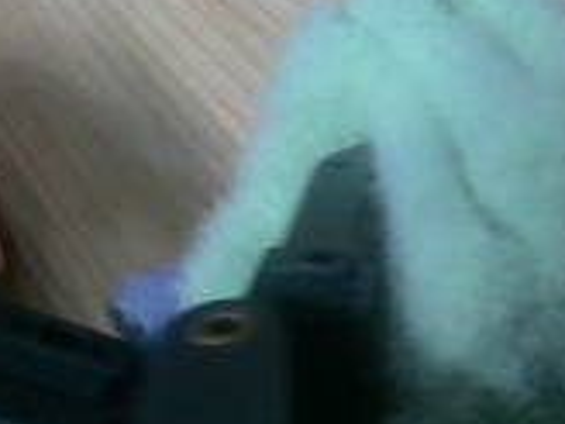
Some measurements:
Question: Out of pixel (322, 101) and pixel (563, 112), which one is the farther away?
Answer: pixel (322, 101)

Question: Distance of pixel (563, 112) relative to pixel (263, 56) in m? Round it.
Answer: approx. 0.09 metres

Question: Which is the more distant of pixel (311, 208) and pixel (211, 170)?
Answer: pixel (211, 170)

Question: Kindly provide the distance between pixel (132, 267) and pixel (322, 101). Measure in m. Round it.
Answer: approx. 0.07 metres

